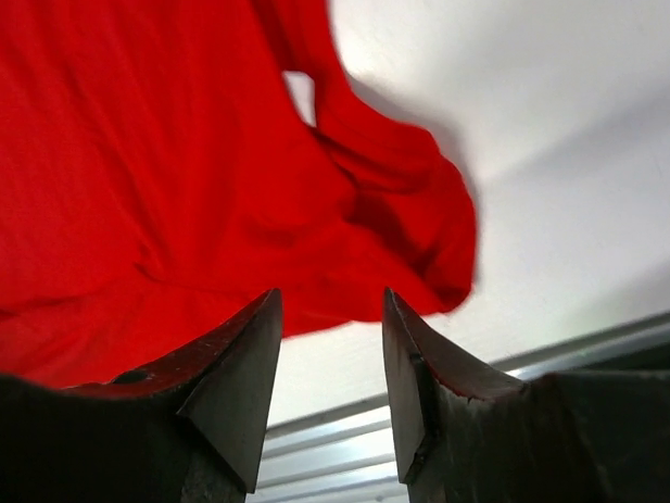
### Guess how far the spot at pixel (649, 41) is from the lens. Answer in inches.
It's roughly 6.9 in from the lens.

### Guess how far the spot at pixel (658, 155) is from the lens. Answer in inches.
It's roughly 7.5 in from the lens.

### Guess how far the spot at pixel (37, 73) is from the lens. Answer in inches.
It's roughly 11.4 in from the lens.

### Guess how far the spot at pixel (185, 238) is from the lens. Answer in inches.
It's roughly 11.7 in from the lens.

